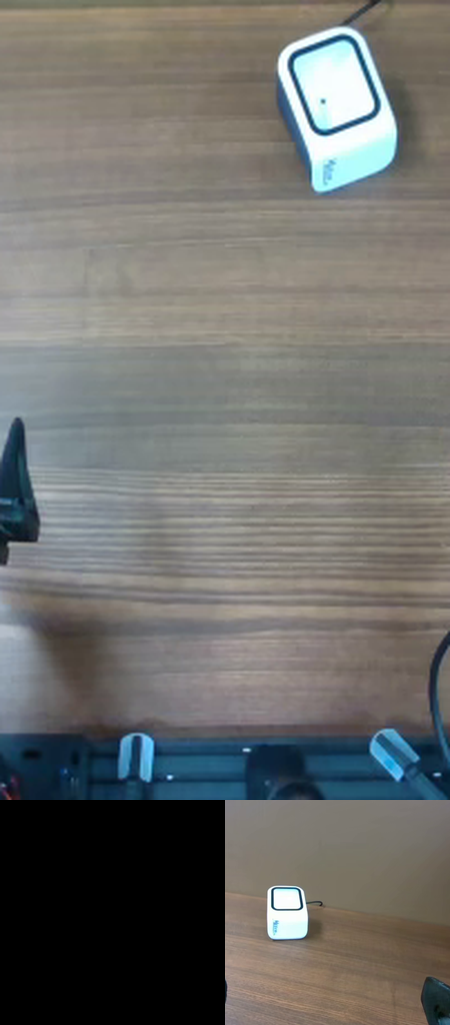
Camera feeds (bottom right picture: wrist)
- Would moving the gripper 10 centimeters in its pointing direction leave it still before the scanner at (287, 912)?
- Yes
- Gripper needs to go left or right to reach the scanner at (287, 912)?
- Left, that's it.
